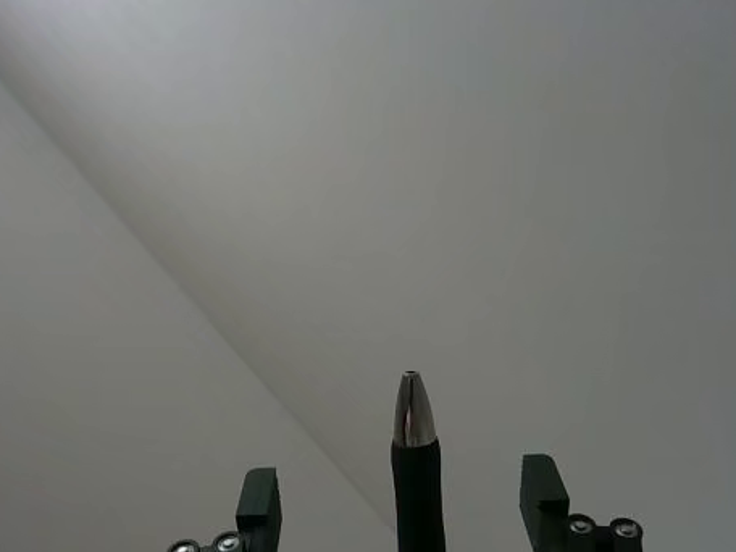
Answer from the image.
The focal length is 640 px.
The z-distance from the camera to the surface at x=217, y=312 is 0.781 metres.
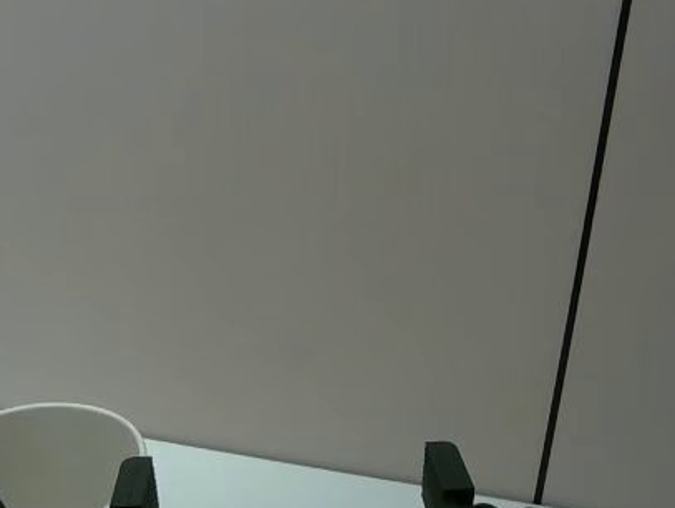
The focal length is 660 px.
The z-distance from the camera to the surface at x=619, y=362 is 0.369 metres.
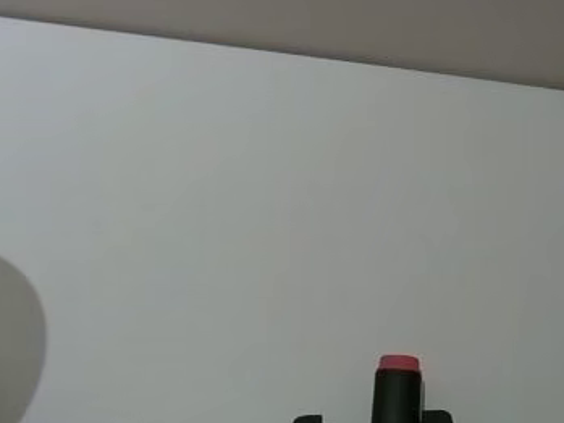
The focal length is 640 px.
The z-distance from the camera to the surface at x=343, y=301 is 0.211 metres.
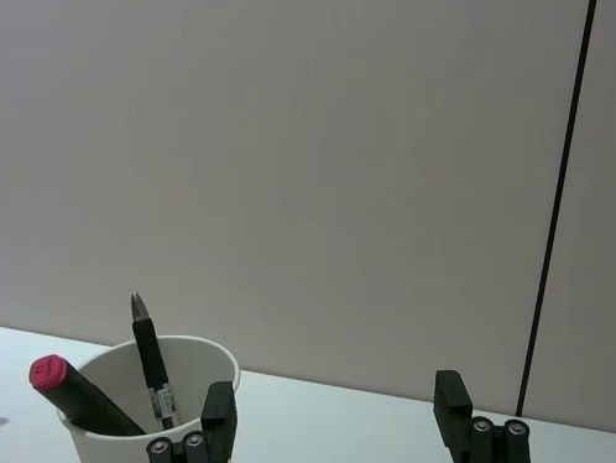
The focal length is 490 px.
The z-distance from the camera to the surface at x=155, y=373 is 0.267 metres.
